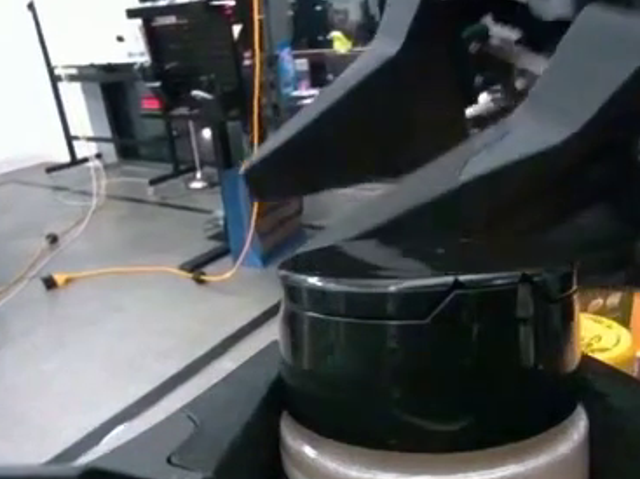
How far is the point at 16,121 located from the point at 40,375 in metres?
2.989

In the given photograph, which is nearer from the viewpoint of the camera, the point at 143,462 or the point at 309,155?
the point at 143,462

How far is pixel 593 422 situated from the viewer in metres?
0.079

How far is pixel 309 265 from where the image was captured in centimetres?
8.0

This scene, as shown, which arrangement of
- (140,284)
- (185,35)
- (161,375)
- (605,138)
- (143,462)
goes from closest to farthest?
(143,462) < (605,138) < (161,375) < (185,35) < (140,284)

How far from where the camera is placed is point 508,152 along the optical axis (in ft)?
0.363

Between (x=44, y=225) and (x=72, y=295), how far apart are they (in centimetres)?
115.4

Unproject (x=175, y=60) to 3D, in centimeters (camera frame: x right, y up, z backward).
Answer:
(-55.3, 68.7, -223.9)

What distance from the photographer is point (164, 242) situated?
10.372ft

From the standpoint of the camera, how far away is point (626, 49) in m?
0.101

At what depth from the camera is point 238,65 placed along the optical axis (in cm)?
211.5

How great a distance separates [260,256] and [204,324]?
56.9 cm

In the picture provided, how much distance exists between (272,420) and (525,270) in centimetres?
4.2

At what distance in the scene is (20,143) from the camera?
439.3 centimetres

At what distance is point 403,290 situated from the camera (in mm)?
68

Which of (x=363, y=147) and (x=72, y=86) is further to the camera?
(x=72, y=86)

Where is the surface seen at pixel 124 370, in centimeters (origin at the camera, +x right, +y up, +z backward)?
(-68.5, -46.2, -200.2)

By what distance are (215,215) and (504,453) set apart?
11.574 feet

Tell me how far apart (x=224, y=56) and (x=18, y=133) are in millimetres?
2961

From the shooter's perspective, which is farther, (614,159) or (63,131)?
(63,131)

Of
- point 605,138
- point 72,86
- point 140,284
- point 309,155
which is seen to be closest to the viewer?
point 605,138

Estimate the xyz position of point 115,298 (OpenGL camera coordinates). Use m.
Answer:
(-0.903, -0.266, -2.548)

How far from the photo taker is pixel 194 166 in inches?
163.65
